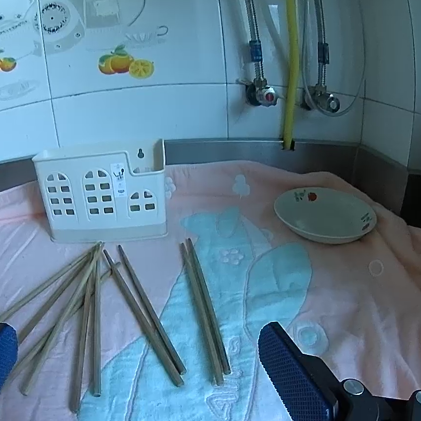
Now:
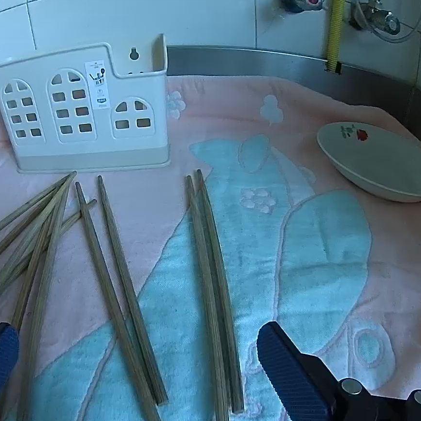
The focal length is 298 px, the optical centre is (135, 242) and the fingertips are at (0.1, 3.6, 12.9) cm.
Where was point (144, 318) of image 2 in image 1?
[165, 330]
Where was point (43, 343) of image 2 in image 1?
[102, 350]
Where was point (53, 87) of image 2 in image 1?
[86, 180]
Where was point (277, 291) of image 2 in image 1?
[244, 309]
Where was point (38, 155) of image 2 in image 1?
[70, 229]
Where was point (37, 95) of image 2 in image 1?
[73, 185]
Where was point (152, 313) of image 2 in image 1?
[169, 327]
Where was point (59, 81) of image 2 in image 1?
[91, 176]
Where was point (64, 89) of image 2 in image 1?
[94, 182]
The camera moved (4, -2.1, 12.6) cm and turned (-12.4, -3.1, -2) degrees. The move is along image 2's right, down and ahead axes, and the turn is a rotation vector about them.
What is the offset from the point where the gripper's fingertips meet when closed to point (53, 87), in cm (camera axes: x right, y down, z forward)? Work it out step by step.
Same point in image 1: (86, 180)
Lens distortion: too large to triangulate
Estimated depth ≈ 26.5 cm
Right of the camera ≈ -8.3 cm
Down from the camera ≈ -15.7 cm
Offset = (right, down, depth) − fingertips = (-8.3, -15.7, 26.5) − (0.1, 3.6, 12.9) = (-8.4, -19.3, 13.6) cm
Would closing now pinch that exact spot? no
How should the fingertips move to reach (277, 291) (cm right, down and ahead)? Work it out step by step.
Same point in image 1: (244, 309)
Lens distortion: too large to triangulate
Estimated depth ≈ 18.6 cm
Right of the camera ≈ 9.7 cm
Down from the camera ≈ 3.3 cm
Offset = (right, down, depth) − fingertips = (9.7, 3.3, 18.6) − (0.1, 3.6, 12.9) = (9.6, -0.3, 5.7) cm
Would closing now pinch that exact spot? no
